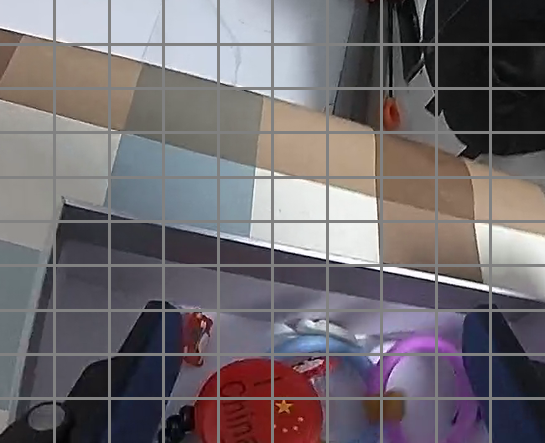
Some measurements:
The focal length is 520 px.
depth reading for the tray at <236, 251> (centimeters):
15.3
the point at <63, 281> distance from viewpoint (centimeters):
18.1
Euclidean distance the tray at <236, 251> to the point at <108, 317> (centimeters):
6.4
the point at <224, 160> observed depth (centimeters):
23.4
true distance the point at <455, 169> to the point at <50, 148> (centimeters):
21.5
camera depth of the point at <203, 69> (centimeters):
80.8
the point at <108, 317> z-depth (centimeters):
18.3
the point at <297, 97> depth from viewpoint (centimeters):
85.0
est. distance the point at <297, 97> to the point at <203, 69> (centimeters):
16.5
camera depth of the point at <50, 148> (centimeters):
20.4
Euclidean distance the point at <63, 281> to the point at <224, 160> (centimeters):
9.2
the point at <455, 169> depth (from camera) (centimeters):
28.4
